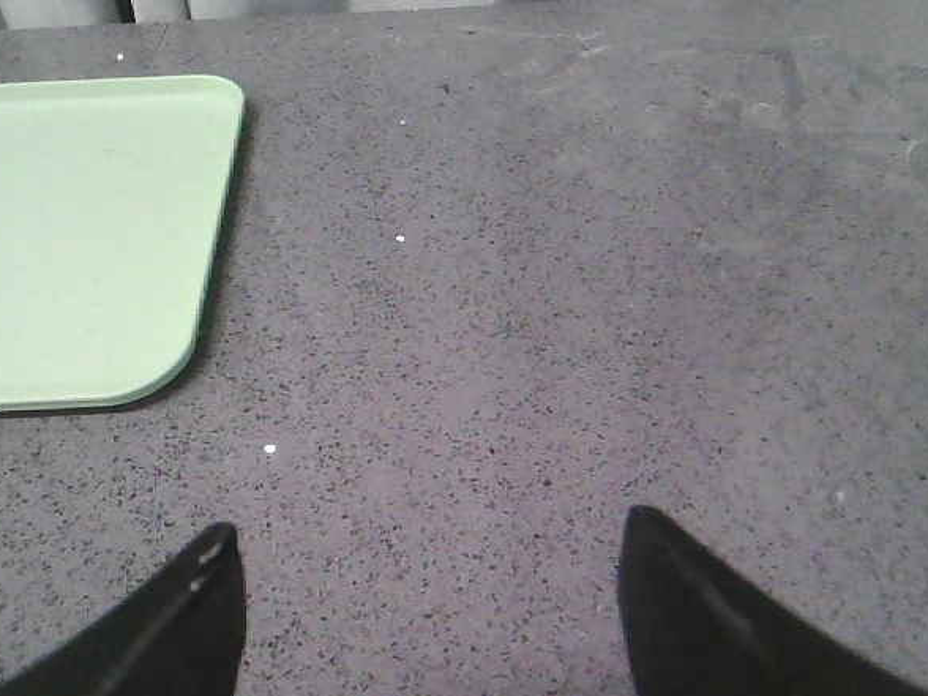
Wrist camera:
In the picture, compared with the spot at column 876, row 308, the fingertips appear lower.
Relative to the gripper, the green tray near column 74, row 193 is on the left.
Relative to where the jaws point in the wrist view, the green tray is 0.004 m up.
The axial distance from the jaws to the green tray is 0.349 m.
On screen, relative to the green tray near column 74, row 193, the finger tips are lower.
